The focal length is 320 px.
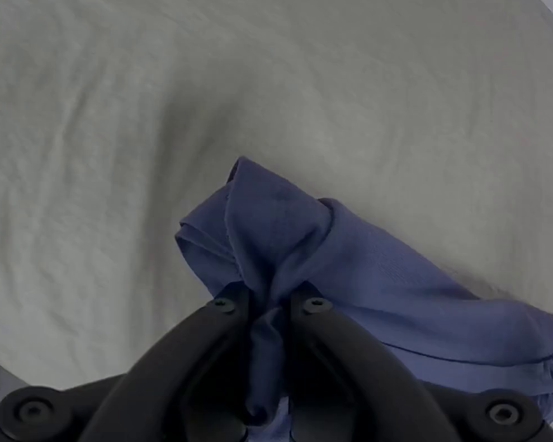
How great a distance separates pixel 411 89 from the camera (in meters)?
0.287

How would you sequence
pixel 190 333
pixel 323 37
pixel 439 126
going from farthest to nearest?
pixel 439 126 > pixel 323 37 > pixel 190 333

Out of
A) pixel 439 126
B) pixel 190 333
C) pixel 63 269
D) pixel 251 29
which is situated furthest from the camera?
pixel 439 126

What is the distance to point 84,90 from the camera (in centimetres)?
18.6

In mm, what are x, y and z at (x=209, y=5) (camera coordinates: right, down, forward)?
(-59, -185, 227)

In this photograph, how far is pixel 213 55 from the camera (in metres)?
0.222

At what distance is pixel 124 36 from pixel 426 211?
298mm

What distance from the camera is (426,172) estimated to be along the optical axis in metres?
0.274

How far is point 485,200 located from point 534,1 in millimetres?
917

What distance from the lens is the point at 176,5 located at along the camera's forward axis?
0.711 feet

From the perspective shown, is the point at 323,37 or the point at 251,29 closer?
the point at 251,29

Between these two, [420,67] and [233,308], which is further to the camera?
[420,67]

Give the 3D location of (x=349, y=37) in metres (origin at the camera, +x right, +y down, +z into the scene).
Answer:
(0.074, -0.178, 0.271)

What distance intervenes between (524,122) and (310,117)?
0.368 meters

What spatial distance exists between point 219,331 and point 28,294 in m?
0.160

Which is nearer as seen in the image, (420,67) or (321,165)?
(321,165)

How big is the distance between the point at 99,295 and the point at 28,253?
0.178 feet

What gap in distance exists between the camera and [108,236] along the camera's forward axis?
0.183 metres

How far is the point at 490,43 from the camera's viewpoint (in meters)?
0.378

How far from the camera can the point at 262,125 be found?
227 millimetres

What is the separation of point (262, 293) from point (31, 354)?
0.169 m

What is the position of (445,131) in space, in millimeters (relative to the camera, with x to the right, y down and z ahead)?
(179, -86, 293)

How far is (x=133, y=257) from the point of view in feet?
0.614
